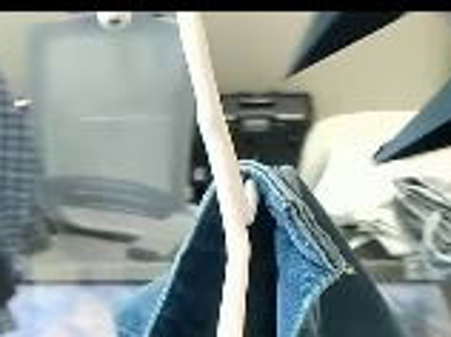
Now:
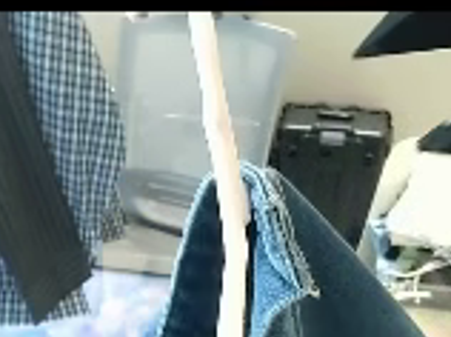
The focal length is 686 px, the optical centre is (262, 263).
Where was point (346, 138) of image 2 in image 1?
[269, 123]
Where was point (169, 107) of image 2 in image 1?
[84, 111]
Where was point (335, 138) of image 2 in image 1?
[257, 124]
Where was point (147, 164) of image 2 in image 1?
[68, 171]
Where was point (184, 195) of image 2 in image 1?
[109, 199]
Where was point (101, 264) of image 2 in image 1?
[29, 278]
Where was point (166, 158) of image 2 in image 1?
[87, 163]
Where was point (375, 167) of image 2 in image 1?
[300, 149]
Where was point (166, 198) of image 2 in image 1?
[92, 204]
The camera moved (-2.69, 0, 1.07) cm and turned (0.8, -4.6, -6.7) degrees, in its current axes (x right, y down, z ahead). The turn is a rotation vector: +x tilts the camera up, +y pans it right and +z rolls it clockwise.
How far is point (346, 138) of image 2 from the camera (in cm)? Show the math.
In image 1: (269, 123)
Lens distortion: small
With the camera's turn undone = (269, 123) rotated by (-0.8, 4.6, 6.7) degrees = (340, 137)
Parallax in x = 340 - 346 = -6 px, too small to triangulate
Depth by eye ≈ 308.9 cm
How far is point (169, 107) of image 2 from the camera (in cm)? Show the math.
In image 1: (84, 111)
Lens distortion: small
With the camera's turn undone = (84, 111) rotated by (-0.8, 4.6, 6.7) degrees = (160, 107)
Parallax in x = 160 - 169 = -9 px, too small to triangulate
Depth by eye ≈ 179.7 cm
